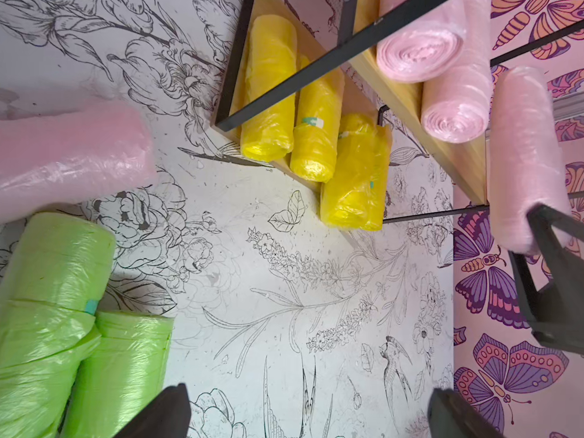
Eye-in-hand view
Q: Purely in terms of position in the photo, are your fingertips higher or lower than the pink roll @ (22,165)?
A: Lower.
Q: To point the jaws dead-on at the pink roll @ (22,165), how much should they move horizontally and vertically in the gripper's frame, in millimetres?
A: Left by 165 mm; up by 46 mm.
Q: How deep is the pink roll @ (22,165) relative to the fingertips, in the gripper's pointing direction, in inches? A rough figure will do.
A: 4 in.
